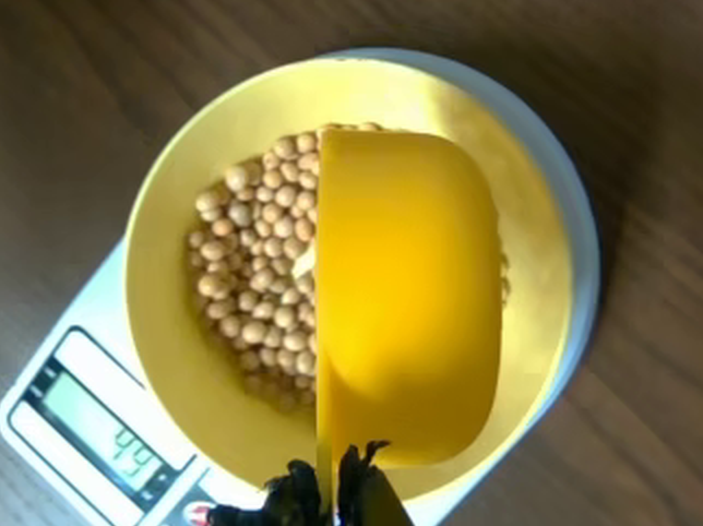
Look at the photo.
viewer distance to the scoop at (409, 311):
11 centimeters.
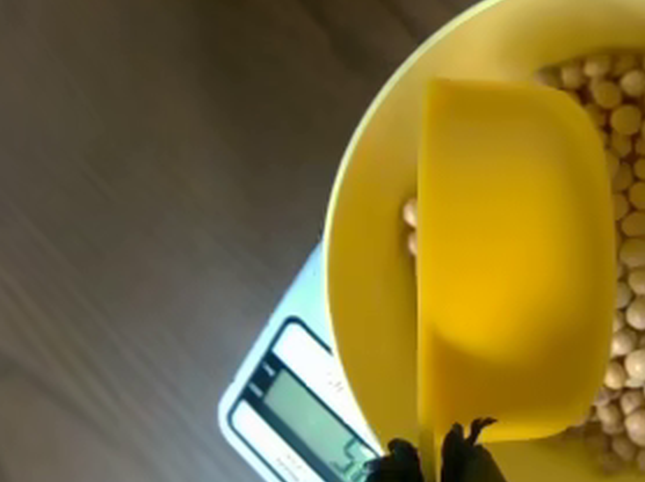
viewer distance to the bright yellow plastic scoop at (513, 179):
12 centimeters.
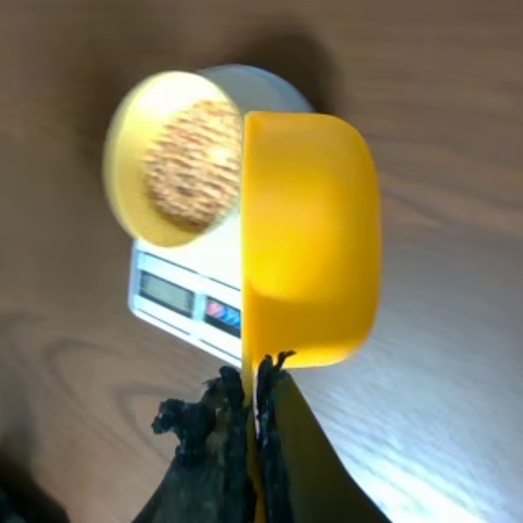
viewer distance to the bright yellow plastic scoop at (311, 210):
11 centimeters.
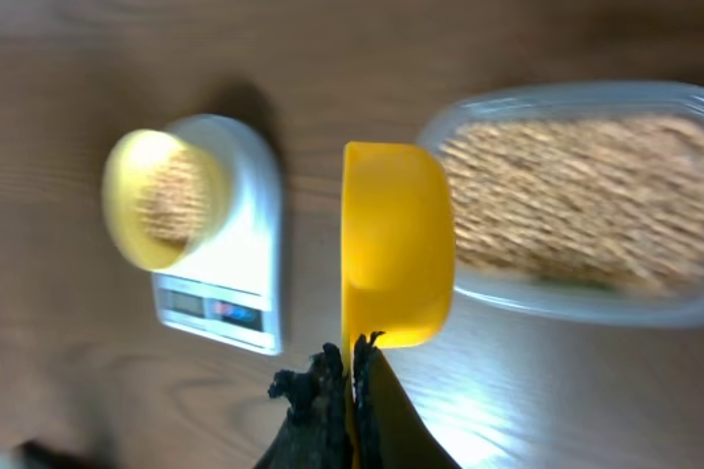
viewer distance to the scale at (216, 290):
42 centimeters.
